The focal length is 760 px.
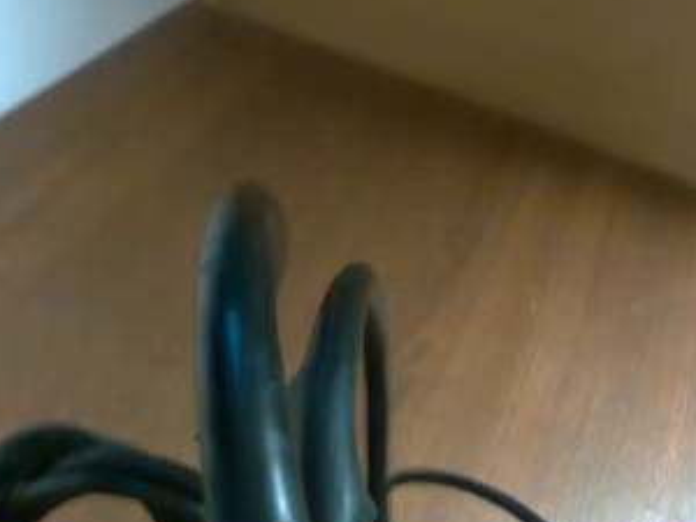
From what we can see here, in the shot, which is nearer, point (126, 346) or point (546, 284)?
point (126, 346)

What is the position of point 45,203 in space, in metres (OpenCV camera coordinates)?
(-0.241, -0.045, 0.598)

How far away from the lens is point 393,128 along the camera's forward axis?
2.531 feet

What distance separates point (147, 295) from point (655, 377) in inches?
15.28

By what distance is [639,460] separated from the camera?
51.3 cm

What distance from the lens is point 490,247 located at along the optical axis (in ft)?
2.157

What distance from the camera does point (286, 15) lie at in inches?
34.68

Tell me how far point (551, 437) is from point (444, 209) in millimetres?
245

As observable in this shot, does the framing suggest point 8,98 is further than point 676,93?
No

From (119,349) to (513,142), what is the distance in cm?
47.3

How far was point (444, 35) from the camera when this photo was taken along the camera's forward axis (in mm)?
818

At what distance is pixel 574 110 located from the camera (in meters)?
0.807

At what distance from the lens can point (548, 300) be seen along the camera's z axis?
619 mm

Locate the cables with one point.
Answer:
(249, 400)

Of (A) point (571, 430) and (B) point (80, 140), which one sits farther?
(B) point (80, 140)

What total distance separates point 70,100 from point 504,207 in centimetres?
41.5

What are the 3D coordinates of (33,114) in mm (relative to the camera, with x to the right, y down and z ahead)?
(-283, -131, 681)

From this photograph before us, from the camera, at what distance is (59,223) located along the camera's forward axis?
1.912 feet
